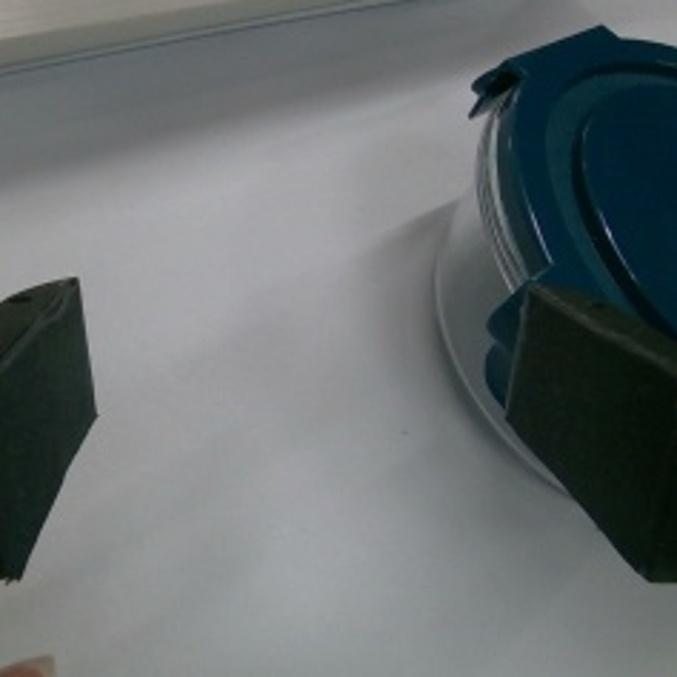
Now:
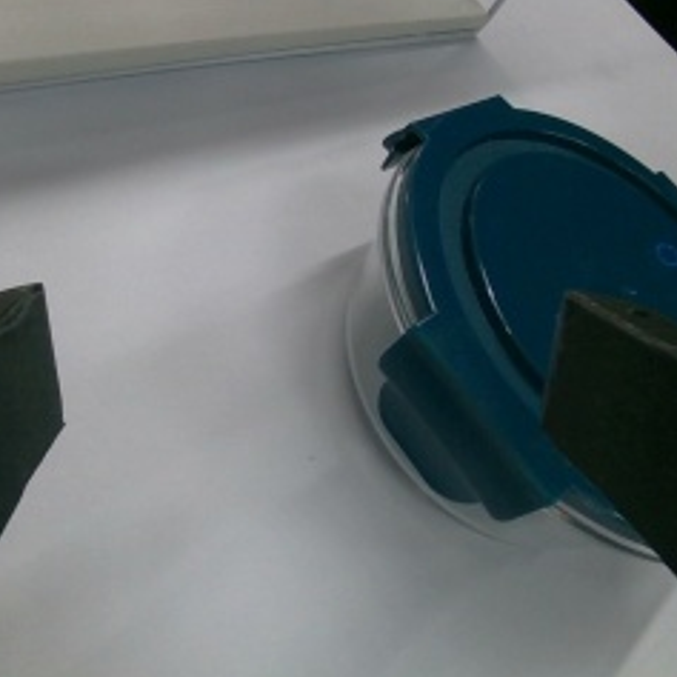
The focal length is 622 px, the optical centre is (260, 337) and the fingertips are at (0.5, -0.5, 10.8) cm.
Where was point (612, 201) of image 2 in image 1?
out of view
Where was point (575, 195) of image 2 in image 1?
out of view
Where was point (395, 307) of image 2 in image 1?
[502, 262]
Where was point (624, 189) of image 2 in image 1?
out of view
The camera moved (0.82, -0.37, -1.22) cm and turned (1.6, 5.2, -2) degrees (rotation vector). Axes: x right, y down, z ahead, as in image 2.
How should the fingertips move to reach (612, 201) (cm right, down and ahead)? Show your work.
In image 1: out of view, so can't triangulate
Estimated depth ≈ 20.3 cm
Right of the camera = (x − centre x) × depth ÷ focal length = (612 − 260) × 20.3 ÷ 622 = 11.5 cm
Down from the camera = (y − centre y) × depth ÷ focal length = (201 − 337) × 20.3 ÷ 622 = -4.4 cm
Offset = (right, down, depth) − fingertips = (11.5, -4.4, 20.3) − (0.5, -0.5, 10.8) = (11.0, -3.9, 9.5) cm
Would closing now pinch that exact spot? no
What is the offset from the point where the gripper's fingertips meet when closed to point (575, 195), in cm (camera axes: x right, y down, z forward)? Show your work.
In image 1: out of view, so can't triangulate
Estimated depth ≈ 19.5 cm
Right of the camera = (x − centre x) × depth ÷ focal length = (575 − 260) × 19.5 ÷ 622 = 9.9 cm
Down from the camera = (y − centre y) × depth ÷ focal length = (195 − 337) × 19.5 ÷ 622 = -4.5 cm
Offset = (right, down, depth) − fingertips = (9.9, -4.5, 19.5) − (0.5, -0.5, 10.8) = (9.4, -4.0, 8.7) cm
Would closing now pinch that exact spot? no
